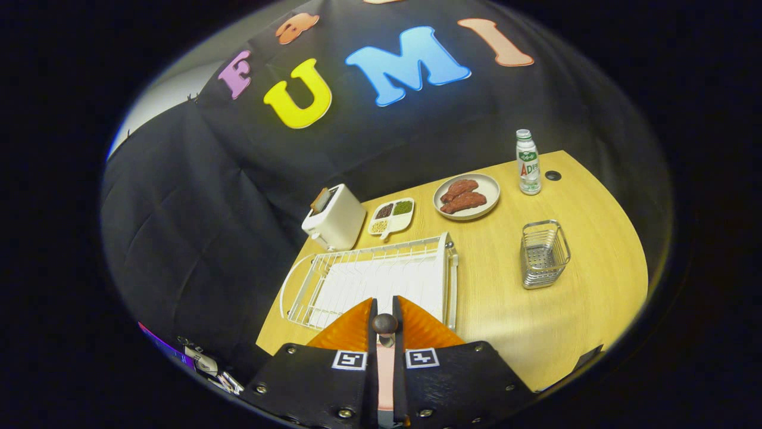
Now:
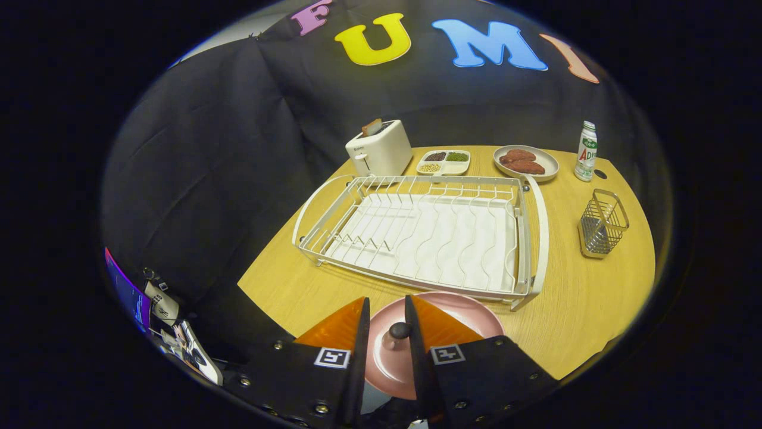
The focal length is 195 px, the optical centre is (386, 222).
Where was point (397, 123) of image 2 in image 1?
[342, 188]
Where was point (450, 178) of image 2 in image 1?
[389, 243]
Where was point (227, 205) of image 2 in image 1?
[225, 281]
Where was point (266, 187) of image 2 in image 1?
[254, 260]
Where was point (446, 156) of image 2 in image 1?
[394, 208]
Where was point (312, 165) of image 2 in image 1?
[288, 230]
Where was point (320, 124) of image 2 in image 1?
[282, 193]
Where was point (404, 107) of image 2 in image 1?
[346, 165]
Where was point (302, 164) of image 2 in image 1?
[279, 232]
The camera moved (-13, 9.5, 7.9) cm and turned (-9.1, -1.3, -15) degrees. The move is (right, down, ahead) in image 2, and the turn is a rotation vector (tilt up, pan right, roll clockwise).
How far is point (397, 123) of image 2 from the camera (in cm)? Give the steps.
In image 1: (342, 188)
Lens distortion: too large to triangulate
Depth ≈ 54.8 cm
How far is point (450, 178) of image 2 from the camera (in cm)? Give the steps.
In image 1: (389, 243)
Lens distortion: too large to triangulate
Depth ≈ 37.2 cm
